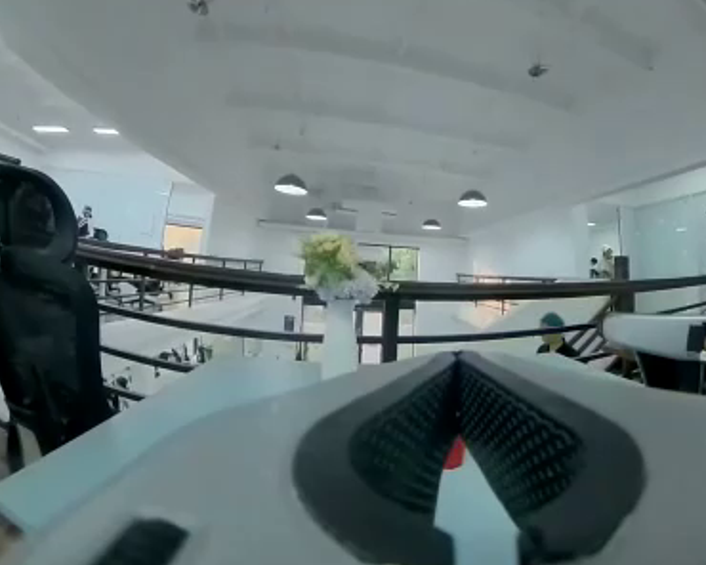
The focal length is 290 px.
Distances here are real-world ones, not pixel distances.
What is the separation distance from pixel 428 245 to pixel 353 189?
7.091 feet

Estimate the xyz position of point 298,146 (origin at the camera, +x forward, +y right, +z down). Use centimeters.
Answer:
(529.4, -115.2, -253.5)

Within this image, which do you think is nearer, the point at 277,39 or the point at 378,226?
the point at 277,39

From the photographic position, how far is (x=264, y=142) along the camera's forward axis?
5.358m

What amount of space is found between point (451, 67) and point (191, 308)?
5238 millimetres

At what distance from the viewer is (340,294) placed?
0.719 meters

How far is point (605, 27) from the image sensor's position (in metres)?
1.410

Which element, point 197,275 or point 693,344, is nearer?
point 693,344

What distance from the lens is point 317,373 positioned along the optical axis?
899mm

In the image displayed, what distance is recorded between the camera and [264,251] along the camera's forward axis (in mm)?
7096

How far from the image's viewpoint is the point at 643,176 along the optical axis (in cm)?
220.4

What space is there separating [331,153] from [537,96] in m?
3.892

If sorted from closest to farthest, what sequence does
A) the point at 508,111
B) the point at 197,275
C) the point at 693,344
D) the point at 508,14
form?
the point at 693,344 → the point at 197,275 → the point at 508,14 → the point at 508,111

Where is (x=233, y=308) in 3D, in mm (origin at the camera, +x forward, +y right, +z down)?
(5956, -2344, 542)

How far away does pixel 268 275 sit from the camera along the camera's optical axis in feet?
3.831

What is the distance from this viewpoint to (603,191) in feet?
9.307

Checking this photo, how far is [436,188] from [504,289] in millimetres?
5420

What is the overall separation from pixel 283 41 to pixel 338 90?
113.8cm

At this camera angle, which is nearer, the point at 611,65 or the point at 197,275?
the point at 197,275

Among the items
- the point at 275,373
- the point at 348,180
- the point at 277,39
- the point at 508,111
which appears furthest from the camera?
the point at 348,180

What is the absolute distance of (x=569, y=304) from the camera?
278.6 cm

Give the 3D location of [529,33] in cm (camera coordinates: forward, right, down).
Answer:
(191.8, 170.9, -263.3)

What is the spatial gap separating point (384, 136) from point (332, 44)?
2098 mm
